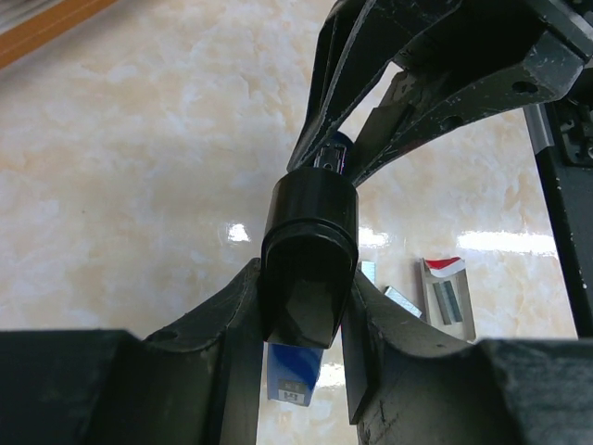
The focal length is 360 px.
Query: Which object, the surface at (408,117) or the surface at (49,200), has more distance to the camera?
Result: the surface at (49,200)
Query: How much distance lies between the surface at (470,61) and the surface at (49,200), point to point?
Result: ~27.6cm
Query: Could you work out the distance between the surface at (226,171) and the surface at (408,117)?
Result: ~17.5cm
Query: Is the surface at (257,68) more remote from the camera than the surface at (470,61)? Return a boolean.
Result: true
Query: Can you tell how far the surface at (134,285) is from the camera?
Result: ~25.3cm
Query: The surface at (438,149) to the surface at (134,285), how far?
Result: ~29.5cm
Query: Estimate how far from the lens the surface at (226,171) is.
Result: ~29.5cm
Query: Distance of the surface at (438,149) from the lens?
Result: ~35.4cm
